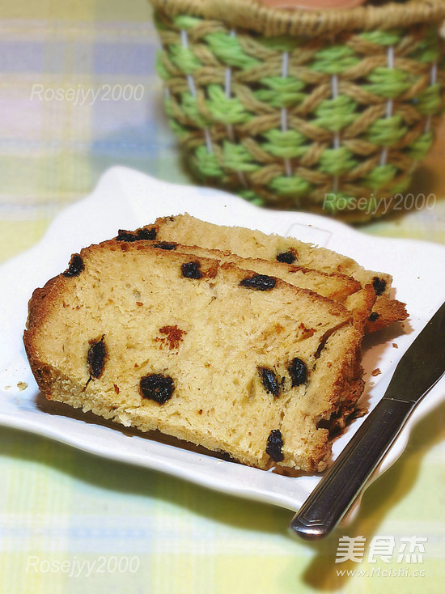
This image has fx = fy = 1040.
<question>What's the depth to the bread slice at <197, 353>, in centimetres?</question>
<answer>34.4 centimetres</answer>
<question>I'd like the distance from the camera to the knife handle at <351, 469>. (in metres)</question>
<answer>0.311 metres</answer>
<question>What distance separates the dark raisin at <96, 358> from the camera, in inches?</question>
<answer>13.6 inches</answer>
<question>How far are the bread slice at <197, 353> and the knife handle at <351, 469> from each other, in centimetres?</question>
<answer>6.6 centimetres</answer>
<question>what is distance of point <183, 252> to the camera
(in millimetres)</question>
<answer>373 millimetres</answer>
